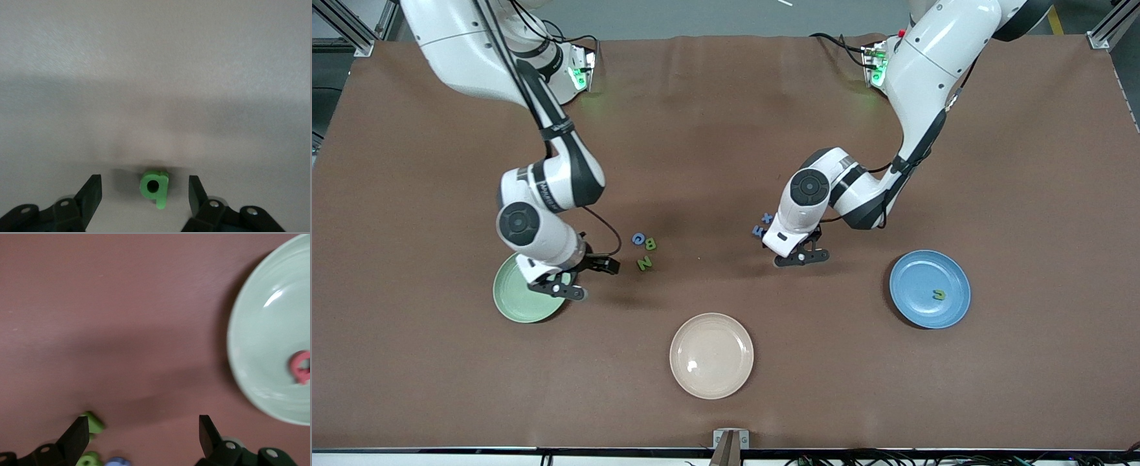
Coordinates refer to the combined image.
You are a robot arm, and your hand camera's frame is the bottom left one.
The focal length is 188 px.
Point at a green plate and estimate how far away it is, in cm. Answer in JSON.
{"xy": [261, 341], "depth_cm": 20.8}
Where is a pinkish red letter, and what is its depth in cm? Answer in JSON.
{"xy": [301, 367], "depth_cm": 21.1}
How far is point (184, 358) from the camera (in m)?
0.218
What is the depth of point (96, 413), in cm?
23.3
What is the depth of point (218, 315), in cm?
20.8
